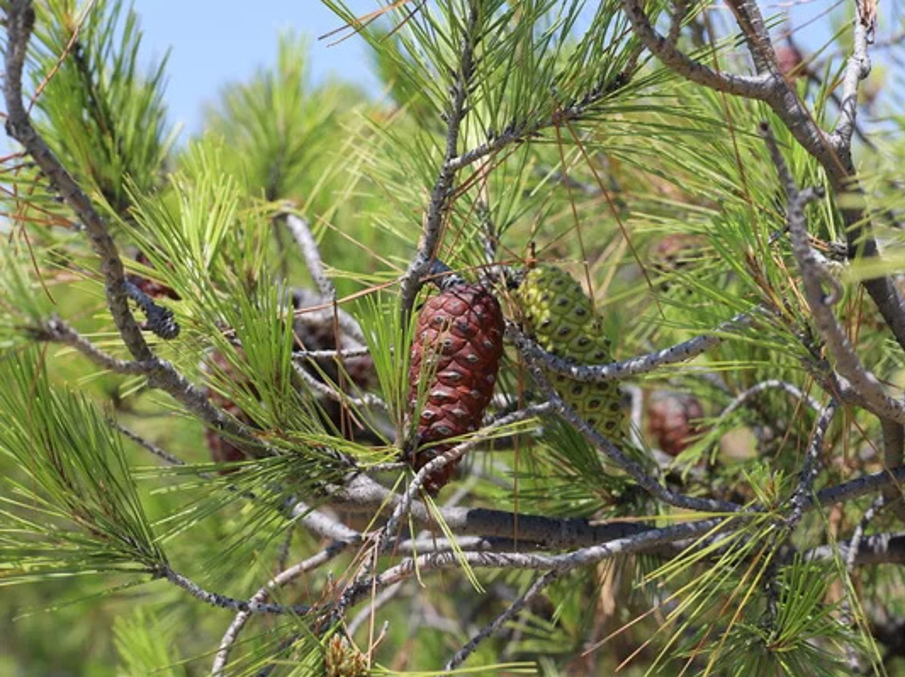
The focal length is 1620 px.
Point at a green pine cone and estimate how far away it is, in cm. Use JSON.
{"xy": [574, 343], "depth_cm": 71.3}
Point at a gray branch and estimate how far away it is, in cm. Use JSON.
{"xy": [629, 363], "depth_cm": 67.2}
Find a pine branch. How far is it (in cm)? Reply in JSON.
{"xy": [528, 557], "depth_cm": 66.3}
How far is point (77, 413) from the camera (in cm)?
66.3
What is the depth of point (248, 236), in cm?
79.6
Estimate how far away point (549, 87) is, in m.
0.66
